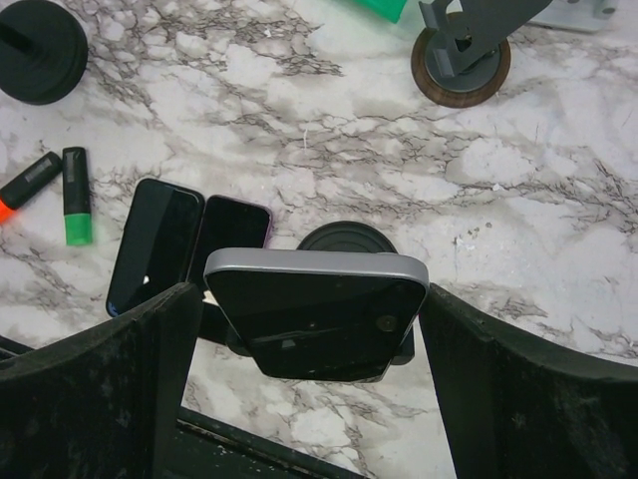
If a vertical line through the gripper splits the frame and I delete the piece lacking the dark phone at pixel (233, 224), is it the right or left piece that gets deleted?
right

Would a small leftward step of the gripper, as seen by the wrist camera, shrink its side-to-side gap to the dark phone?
yes

